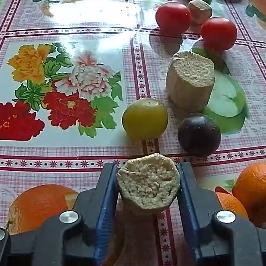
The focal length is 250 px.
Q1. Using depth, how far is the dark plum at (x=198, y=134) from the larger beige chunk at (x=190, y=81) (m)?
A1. Around 0.036m.

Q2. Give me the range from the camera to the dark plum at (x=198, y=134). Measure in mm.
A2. Estimated at 144mm.

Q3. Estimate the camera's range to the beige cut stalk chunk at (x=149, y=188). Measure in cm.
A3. Depth: 10.6cm.

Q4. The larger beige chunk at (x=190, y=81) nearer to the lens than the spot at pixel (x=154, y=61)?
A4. Yep

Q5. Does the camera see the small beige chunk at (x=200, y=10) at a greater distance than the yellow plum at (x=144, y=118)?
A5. Yep

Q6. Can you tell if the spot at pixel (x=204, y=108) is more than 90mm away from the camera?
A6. Yep

